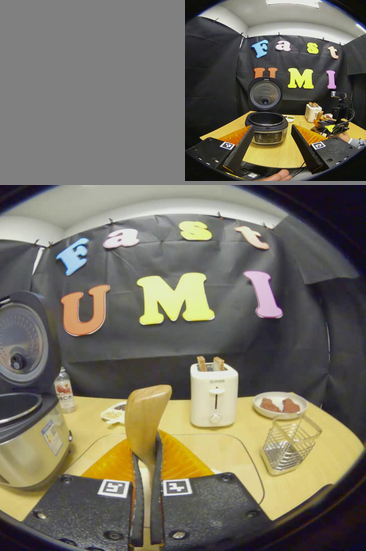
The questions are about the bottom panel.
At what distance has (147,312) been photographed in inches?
28.04

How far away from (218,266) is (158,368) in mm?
696

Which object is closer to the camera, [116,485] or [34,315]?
[116,485]

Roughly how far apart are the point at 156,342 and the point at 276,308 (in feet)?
2.164

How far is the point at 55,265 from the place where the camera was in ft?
1.967

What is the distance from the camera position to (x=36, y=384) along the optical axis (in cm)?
21.0

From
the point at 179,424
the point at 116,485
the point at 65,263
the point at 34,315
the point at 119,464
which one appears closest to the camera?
the point at 116,485

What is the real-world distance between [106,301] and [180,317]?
37.8cm

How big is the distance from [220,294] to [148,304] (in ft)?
1.168

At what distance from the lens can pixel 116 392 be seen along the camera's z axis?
0.741 meters

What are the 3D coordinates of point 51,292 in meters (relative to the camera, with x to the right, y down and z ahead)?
(-0.742, -0.540, 0.633)

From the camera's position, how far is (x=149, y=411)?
0.318 feet

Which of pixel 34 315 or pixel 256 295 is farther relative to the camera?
pixel 256 295

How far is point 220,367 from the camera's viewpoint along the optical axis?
0.442m

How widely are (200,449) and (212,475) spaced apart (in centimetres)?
28.3

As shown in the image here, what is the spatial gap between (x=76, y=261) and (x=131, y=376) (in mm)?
888

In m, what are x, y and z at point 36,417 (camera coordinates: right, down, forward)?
(-0.186, 0.076, 0.139)

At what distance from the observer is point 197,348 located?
732 millimetres

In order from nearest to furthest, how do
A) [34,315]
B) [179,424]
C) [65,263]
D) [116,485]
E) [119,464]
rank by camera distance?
1. [116,485]
2. [119,464]
3. [34,315]
4. [179,424]
5. [65,263]

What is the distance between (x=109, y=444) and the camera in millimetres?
313

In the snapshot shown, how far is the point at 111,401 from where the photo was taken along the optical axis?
647 millimetres

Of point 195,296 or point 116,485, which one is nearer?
point 116,485

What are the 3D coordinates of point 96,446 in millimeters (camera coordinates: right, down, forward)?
(-188, 208, 298)
